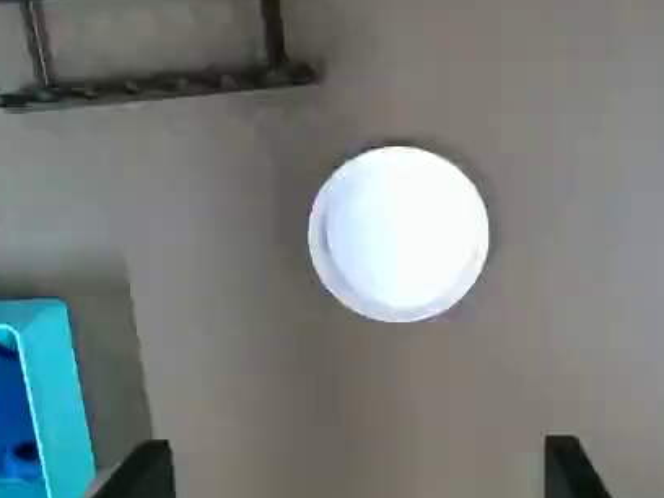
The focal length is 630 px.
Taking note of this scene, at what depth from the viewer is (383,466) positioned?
731 millimetres

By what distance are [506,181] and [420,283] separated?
141mm

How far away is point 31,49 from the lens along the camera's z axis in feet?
2.134

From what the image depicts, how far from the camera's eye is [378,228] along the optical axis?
0.659 meters

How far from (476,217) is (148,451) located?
1.770 feet

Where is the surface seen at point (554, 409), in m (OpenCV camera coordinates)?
(0.249, 0.179, 0.690)

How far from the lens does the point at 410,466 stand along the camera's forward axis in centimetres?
72.7

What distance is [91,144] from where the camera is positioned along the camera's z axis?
670mm

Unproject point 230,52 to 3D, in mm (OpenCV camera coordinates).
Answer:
(-100, -195, 630)

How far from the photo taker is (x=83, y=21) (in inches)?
25.16

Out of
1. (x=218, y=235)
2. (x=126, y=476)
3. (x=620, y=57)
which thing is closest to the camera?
(x=126, y=476)

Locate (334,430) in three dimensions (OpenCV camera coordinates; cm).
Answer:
(0.4, 20.5, 72.6)

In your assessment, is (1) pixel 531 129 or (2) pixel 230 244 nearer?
(1) pixel 531 129

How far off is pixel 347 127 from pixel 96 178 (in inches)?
10.52

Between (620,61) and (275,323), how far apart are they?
44.9 centimetres

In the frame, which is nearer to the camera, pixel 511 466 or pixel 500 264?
pixel 500 264

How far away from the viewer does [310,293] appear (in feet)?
2.253

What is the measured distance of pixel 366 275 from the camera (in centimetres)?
67.4

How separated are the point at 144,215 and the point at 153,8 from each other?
0.687ft

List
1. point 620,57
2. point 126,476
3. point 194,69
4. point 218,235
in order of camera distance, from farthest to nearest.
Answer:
point 218,235
point 194,69
point 620,57
point 126,476

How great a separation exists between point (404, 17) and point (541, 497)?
1.822 feet

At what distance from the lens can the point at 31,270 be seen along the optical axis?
0.716 metres
